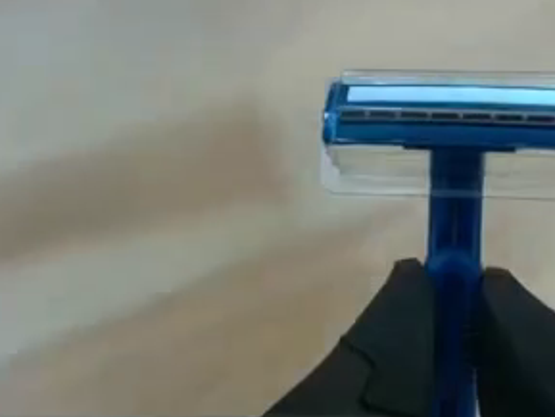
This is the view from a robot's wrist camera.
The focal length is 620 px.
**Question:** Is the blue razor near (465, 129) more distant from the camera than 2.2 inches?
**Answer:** yes

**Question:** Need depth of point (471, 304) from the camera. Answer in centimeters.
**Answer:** 9.1 centimeters

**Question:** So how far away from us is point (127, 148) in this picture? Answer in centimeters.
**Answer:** 17.0 centimeters

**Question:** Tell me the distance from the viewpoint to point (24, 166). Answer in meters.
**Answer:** 0.170 meters

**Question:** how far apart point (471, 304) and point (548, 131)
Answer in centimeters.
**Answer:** 2.9 centimeters

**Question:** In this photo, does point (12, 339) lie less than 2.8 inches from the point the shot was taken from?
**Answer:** no

